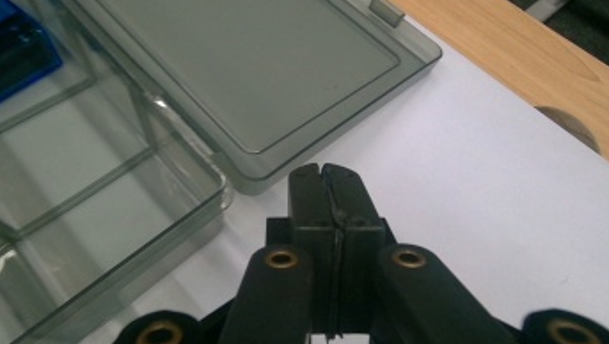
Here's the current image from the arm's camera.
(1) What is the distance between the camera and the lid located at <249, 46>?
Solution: I'd estimate 19.9 cm.
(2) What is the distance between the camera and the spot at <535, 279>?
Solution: I'd estimate 16.6 cm.
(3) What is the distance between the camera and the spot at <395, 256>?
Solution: I'd estimate 7.2 cm.
